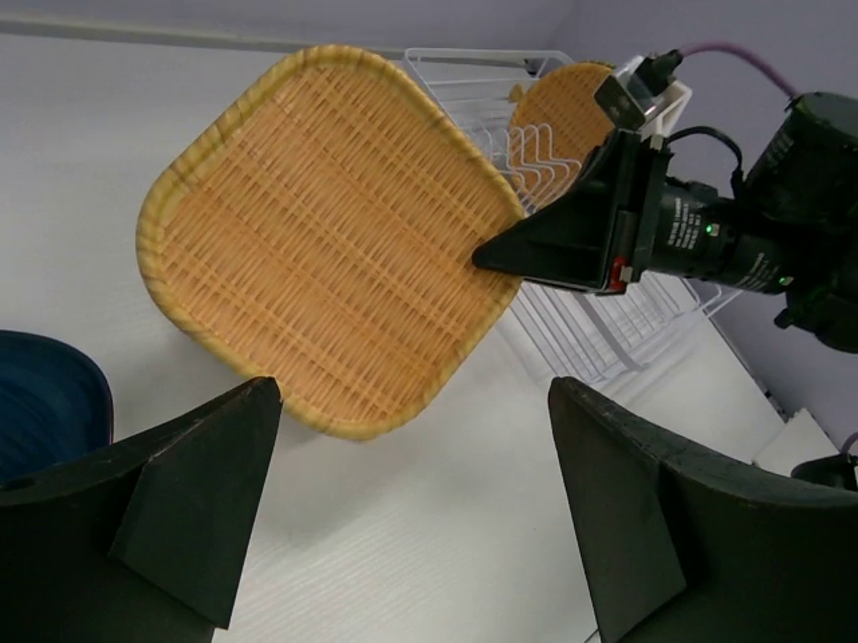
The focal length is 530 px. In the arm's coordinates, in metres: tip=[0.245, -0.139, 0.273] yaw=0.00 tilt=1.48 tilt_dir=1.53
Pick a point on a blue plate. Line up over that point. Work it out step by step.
Blue plate: at (55, 391)
Spot straight below the gripper: (251, 550)
Offset right in the picture ≈ -0.137 m
Offset up in the picture ≈ 0.079 m
Picture right, in the arm's axes = (cos(yaw), sin(yaw)) = (cos(0.00), sin(0.00)) = (1.000, 0.000)
Picture up, in the arm's axes = (-sin(yaw), cos(yaw)) = (0.000, 1.000)
Move = offset right × picture right + offset up × picture up = -0.137 × (1.000, 0.000) + 0.079 × (0.000, 1.000) = (-0.137, 0.079) m
New position = tip + move = (0.245, -0.139) + (-0.137, 0.079) = (0.108, -0.060) m
Distance to move = √((-0.137)² + 0.079²) = 0.158 m
Lined up to begin with (within 0.02 m)? 0.158 ≥ 0.02, so no
